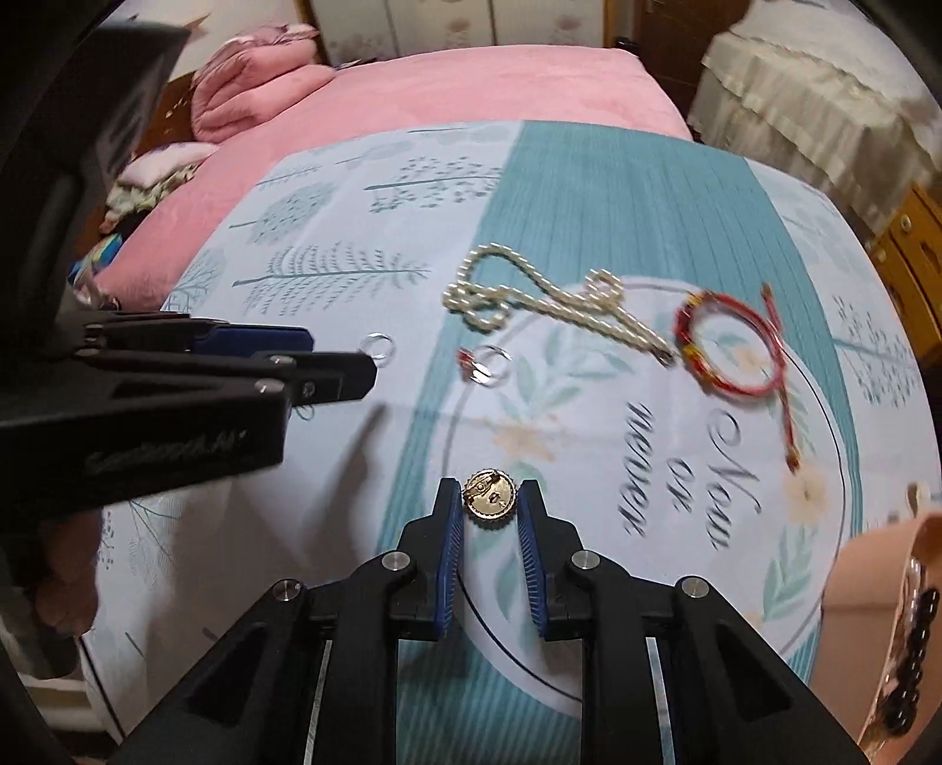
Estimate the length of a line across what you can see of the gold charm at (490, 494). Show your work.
Actual span ≈ 2.0 cm
Opposite edges: (490, 469), (490, 524)
Span in pixels = 524 - 469 = 55 px
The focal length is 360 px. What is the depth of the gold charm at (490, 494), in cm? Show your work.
Depth = focal length × actual span / span in pixels = 360 × 2.0 / 55 = 13.1 cm
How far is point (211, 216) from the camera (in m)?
0.56
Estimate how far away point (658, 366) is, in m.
0.14
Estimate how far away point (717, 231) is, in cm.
17.6
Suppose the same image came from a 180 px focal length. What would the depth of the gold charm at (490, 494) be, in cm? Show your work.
Depth = focal length × actual span / span in pixels = 180 × 2.0 / 55 = 6.5 cm
